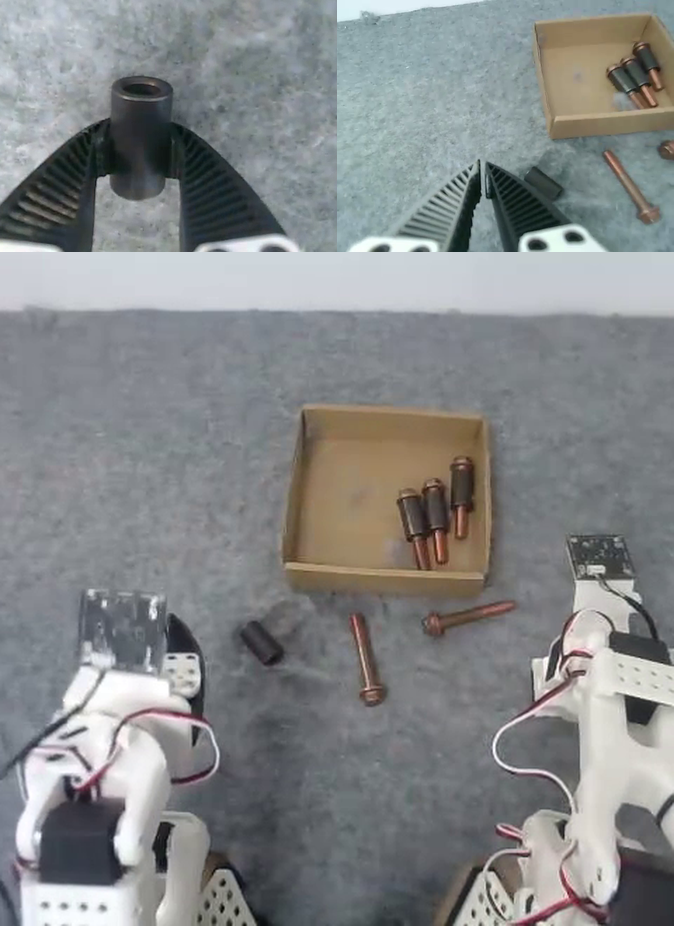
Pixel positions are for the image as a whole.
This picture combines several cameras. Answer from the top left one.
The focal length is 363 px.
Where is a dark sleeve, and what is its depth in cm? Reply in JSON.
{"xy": [140, 114], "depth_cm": 10.6}
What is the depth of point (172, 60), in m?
0.125
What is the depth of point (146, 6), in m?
0.121
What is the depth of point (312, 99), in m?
0.129
